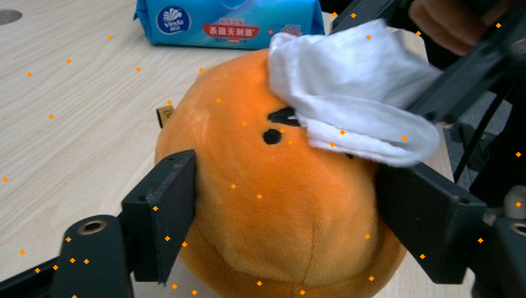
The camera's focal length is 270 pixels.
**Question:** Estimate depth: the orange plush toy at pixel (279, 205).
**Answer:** I'd estimate 8.4 cm.

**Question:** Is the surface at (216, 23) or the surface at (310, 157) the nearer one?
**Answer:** It's the surface at (310, 157).

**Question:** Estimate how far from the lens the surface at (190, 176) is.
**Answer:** About 8.3 cm.

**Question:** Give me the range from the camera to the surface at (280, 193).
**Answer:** 8.5 cm or so.

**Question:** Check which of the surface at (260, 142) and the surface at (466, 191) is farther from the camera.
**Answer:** My answer is the surface at (260, 142).

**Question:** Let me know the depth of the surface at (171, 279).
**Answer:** 14.3 cm.

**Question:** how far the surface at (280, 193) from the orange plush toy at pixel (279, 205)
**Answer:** Around 0.4 cm, point to point.

